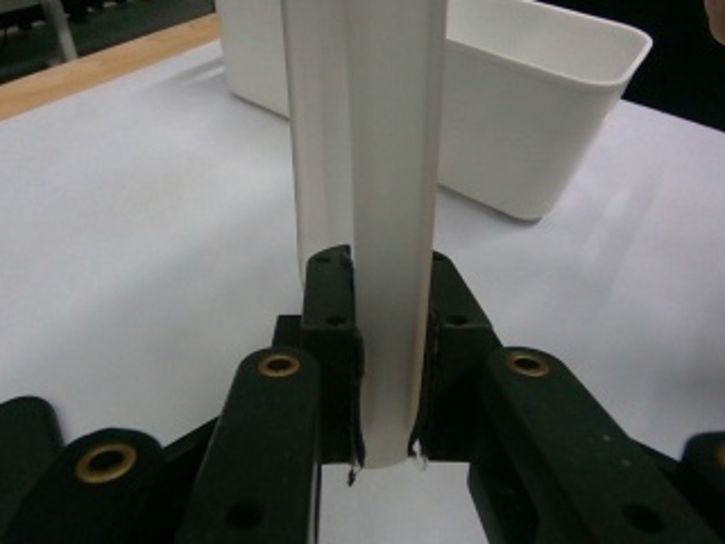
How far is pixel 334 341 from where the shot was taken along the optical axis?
0.260 feet

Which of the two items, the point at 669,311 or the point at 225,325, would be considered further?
the point at 669,311

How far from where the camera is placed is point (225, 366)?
220mm

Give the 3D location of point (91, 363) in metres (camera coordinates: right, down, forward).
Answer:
(-0.121, 0.041, 0.212)

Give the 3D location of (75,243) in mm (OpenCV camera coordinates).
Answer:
(-159, -16, 261)

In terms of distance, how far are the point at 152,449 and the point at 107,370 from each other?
0.177 meters

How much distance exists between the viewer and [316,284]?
96 mm

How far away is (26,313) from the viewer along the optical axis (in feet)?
0.741

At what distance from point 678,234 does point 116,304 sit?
1.097ft

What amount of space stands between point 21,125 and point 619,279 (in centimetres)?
40.8

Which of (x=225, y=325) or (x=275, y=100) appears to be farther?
(x=275, y=100)

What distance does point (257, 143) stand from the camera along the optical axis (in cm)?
34.6

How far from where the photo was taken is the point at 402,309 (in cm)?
7.7

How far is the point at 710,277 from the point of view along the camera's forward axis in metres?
0.297

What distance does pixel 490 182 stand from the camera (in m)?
0.304

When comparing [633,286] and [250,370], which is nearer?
[250,370]

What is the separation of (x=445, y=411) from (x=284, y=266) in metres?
0.193
